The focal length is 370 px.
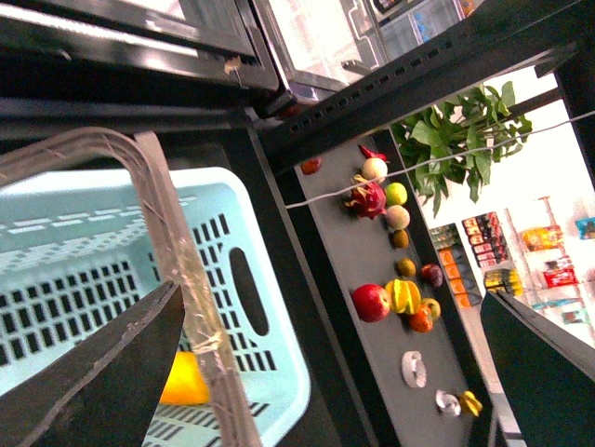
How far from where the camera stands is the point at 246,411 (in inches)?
7.68

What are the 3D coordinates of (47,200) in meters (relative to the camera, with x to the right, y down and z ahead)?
(-0.173, -0.019, 0.255)

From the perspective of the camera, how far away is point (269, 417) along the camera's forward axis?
0.391 metres

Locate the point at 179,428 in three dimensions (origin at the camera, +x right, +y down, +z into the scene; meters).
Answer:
(-0.132, 0.225, 0.413)

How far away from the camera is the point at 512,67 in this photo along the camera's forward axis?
50.3 cm

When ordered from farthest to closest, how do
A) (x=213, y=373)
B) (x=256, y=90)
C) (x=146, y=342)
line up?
1. (x=256, y=90)
2. (x=213, y=373)
3. (x=146, y=342)

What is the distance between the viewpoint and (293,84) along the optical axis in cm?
68.6

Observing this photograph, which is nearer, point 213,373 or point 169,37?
point 213,373

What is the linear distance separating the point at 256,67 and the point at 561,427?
2.064ft

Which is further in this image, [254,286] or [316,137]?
[316,137]

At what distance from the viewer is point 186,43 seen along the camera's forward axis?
497 millimetres

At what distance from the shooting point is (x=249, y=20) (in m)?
0.640

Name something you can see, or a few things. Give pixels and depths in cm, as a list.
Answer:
- handle [177, 271]: 18.9 cm
- basket [92, 271]: 45.7 cm

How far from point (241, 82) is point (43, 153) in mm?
416

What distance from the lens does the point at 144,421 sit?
83 millimetres

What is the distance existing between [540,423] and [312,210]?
720 millimetres

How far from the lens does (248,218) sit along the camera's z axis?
16.76 inches

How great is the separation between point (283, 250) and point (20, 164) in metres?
0.523
